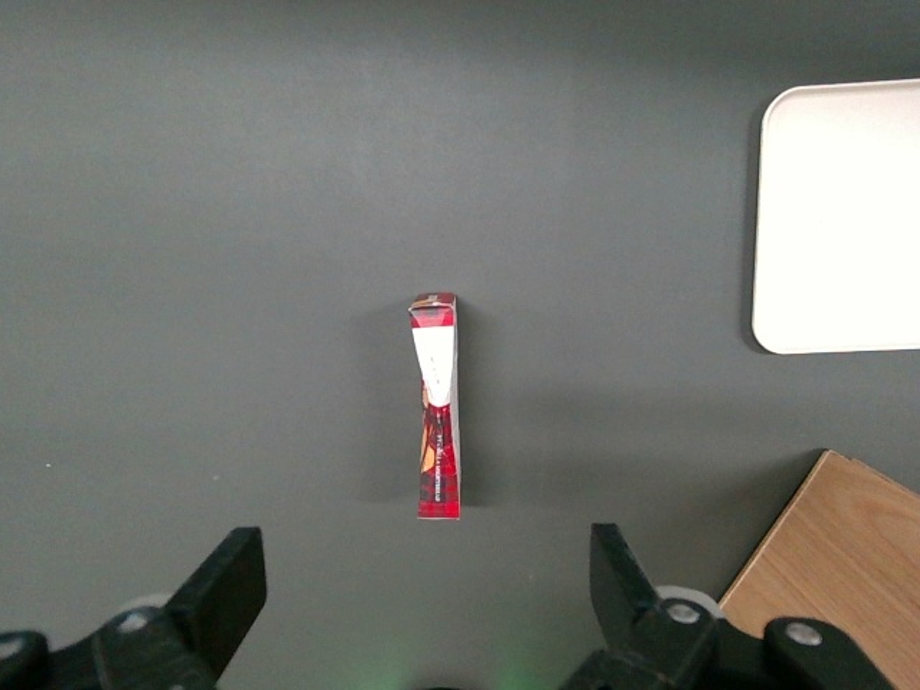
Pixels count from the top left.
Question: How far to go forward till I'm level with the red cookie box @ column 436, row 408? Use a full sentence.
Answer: Counting only the direction the gripper points, the red cookie box @ column 436, row 408 is ahead of the jaw tips by 13.6 inches.

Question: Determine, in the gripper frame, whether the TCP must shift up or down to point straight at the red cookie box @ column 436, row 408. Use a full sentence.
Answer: In the tool frame, the vertical direction toward the red cookie box @ column 436, row 408 is down.

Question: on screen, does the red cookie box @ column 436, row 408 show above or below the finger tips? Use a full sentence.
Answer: In the picture, the red cookie box @ column 436, row 408 is above the finger tips.

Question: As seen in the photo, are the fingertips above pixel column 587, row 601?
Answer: Yes.

